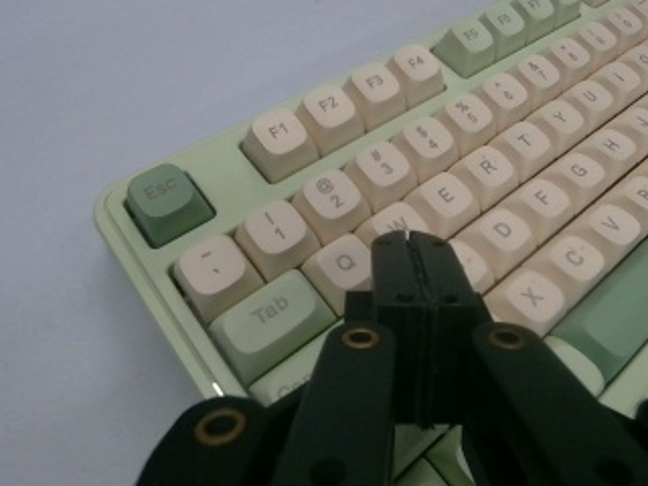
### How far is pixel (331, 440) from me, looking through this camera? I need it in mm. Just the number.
49

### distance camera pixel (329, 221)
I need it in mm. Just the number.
122

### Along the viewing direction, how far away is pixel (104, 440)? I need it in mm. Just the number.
125

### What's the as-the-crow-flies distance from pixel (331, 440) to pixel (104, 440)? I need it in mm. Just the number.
102

